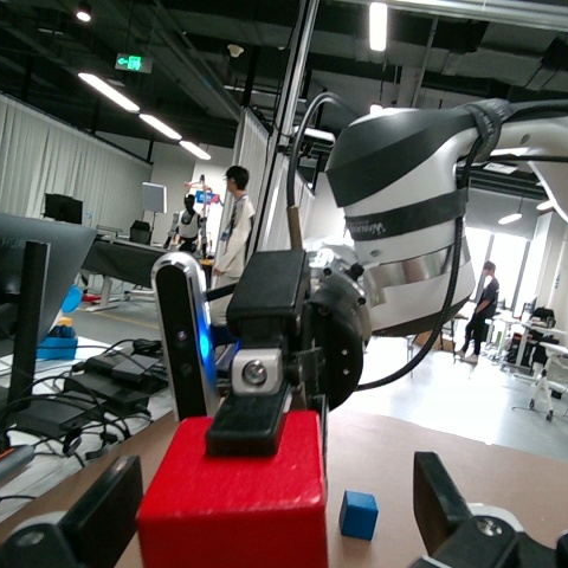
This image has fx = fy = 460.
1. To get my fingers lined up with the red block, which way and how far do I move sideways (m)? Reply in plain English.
Estimate: 0.015 meters left.
